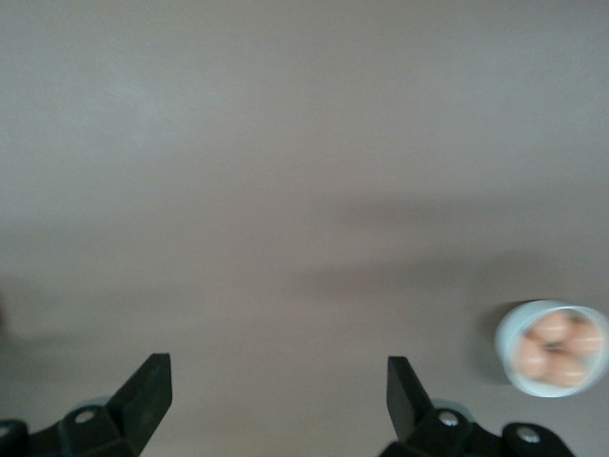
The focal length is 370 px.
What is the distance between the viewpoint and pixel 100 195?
0.406 m

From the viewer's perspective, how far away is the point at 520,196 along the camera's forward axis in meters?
0.427

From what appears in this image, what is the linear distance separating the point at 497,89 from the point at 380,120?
0.132 meters

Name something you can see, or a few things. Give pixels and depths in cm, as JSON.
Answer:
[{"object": "round white bowl", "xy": [554, 347], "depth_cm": 43.5}]

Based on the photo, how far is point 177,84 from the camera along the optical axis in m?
0.383

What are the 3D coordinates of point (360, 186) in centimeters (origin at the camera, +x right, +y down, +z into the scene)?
(6.0, -4.9, 41.6)

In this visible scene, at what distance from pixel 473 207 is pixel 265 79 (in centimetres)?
27.4

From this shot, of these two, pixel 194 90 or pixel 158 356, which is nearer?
pixel 158 356

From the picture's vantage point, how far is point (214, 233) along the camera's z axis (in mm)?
422

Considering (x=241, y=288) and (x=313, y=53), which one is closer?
(x=313, y=53)

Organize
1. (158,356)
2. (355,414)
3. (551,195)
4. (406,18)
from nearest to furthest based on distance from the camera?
1. (158,356)
2. (406,18)
3. (551,195)
4. (355,414)

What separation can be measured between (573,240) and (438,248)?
167 millimetres

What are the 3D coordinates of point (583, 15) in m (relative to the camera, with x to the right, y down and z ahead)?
(0.290, -0.225, 0.384)

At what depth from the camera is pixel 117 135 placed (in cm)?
39.2

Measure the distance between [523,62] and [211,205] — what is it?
0.373 m

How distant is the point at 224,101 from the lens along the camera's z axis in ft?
1.275

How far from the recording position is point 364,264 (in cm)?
43.8

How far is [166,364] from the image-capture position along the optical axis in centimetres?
14.8
